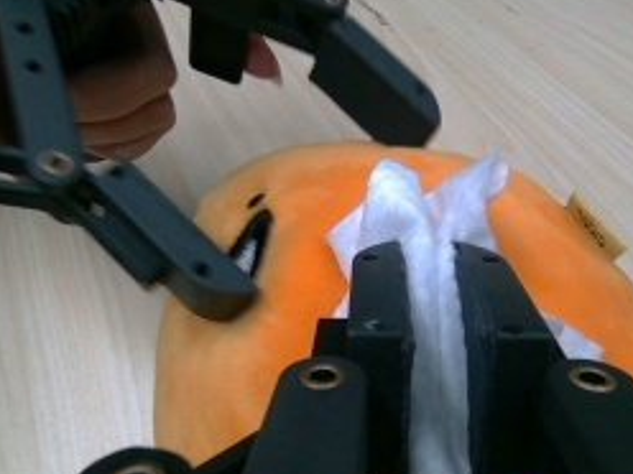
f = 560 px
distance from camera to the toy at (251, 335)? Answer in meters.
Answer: 0.106
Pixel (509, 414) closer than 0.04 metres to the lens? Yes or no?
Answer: No
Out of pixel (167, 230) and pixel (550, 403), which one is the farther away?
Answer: pixel (167, 230)
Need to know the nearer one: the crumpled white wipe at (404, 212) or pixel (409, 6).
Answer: crumpled white wipe at (404, 212)
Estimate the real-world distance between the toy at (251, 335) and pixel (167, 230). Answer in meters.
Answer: 0.028
